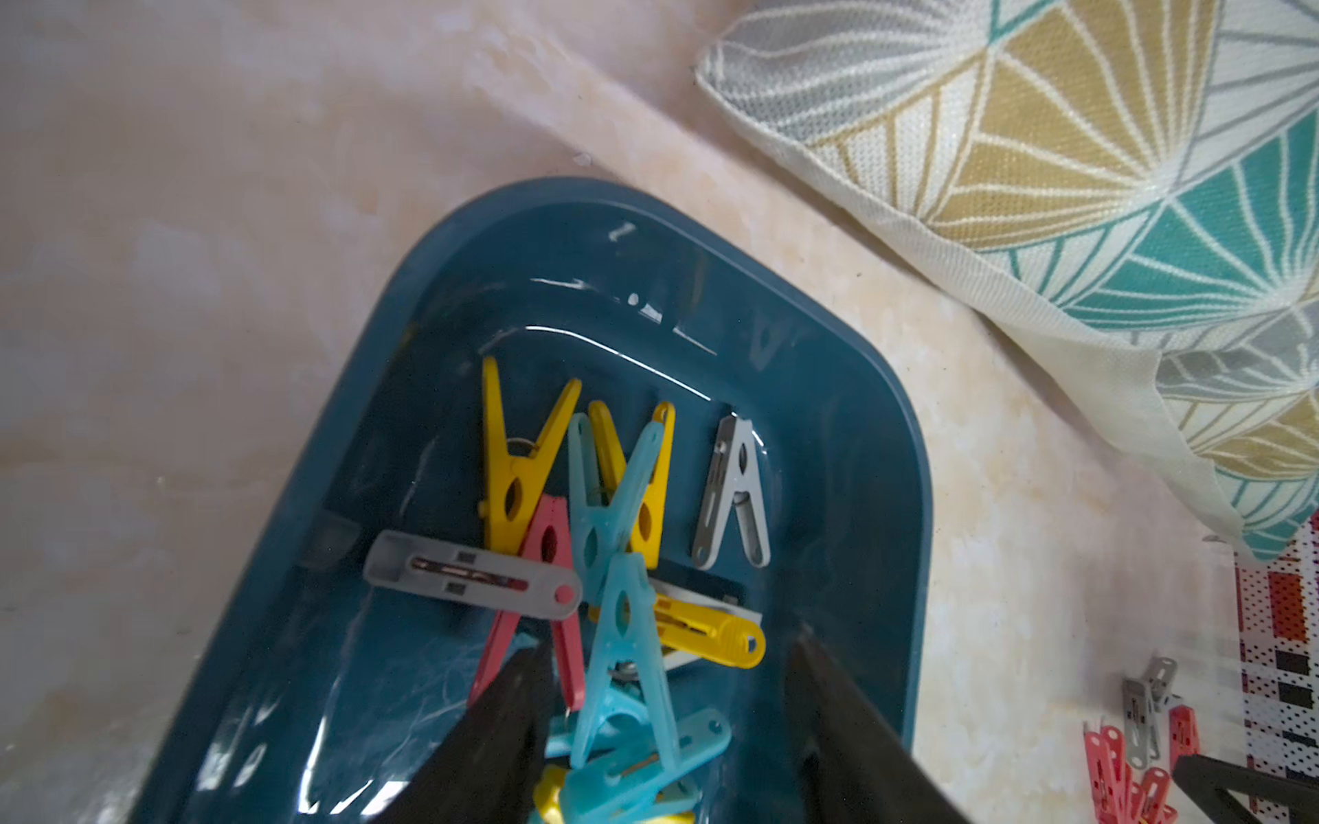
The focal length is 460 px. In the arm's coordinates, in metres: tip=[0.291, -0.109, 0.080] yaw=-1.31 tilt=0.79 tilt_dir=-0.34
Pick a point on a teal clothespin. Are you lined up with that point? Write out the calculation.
Teal clothespin: pixel (630, 621)
Going straight down, the gripper lands at: (588, 617)
Gap right in the image: about 0.011 m
Gap up in the image: about -0.002 m
Image right, in the arm's axes = (cos(yaw), sin(yaw)) = (cos(-1.31), sin(-1.31)) = (0.258, -0.966)
Image up, in the arm's axes = (-sin(yaw), cos(yaw)) = (0.966, 0.258)
Move = gap right * image right + gap up * image up = 0.011 * (0.258, -0.966) + (-0.002) * (0.966, 0.258) = (0.001, -0.011) m
New position = tip + move = (0.291, -0.109) + (0.001, -0.011) = (0.292, -0.120) m
Length of the move = sqrt(0.001^2 + (-0.011)^2) = 0.011 m
Lined up (within 0.02 m)? 0.011 < 0.02, so yes
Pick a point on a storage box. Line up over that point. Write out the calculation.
Storage box: pixel (543, 213)
Going straight down, the gripper lands at: (588, 617)
Gap right in the image: about -0.028 m
Gap up in the image: about 0.088 m
Image right, in the arm's axes = (cos(yaw), sin(yaw)) = (cos(-1.31), sin(-1.31)) = (0.258, -0.966)
Image up, in the arm's axes = (-sin(yaw), cos(yaw)) = (0.966, 0.258)
Move = gap right * image right + gap up * image up = -0.028 * (0.258, -0.966) + 0.088 * (0.966, 0.258) = (0.078, 0.050) m
New position = tip + move = (0.291, -0.109) + (0.078, 0.050) = (0.369, -0.059) m
Length of the move = sqrt(0.078^2 + 0.050^2) = 0.093 m
Lined up already (within 0.02 m)? 0.093 >= 0.02, so no
